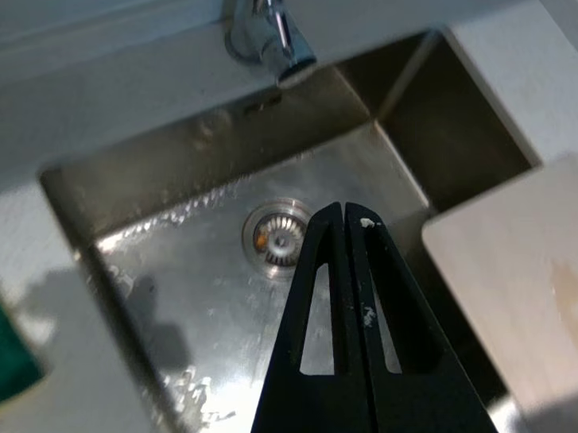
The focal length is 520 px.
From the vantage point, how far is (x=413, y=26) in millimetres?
619

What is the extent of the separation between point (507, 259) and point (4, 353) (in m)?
0.46

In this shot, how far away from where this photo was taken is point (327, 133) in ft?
2.47

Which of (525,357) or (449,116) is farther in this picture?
(449,116)

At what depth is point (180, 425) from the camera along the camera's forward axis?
0.61 metres

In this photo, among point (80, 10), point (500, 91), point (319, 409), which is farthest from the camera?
point (500, 91)

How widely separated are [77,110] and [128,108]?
46mm

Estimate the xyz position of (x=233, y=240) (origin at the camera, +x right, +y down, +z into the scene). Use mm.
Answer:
(-76, 33, 709)

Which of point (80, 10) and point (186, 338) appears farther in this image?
point (186, 338)

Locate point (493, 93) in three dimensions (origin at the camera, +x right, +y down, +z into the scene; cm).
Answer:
(24.1, -14.6, 60.7)

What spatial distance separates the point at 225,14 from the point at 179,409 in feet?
1.50

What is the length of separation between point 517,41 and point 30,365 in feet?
2.08

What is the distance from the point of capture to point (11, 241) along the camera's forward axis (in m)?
0.43

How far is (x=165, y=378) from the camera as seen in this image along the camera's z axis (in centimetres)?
62.7

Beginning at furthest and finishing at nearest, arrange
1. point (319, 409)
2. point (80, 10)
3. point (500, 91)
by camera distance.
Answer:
1. point (500, 91)
2. point (80, 10)
3. point (319, 409)

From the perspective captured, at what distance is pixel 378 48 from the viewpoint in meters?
0.61

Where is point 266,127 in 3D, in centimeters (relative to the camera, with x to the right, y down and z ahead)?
(-2.7, -10.9, 64.0)

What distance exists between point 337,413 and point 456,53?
626 mm

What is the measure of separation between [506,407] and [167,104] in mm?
439

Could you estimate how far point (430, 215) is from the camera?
780 millimetres

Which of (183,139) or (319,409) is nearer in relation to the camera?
(319,409)

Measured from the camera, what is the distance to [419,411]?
0.254ft

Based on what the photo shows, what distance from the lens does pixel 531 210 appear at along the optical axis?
1.791ft
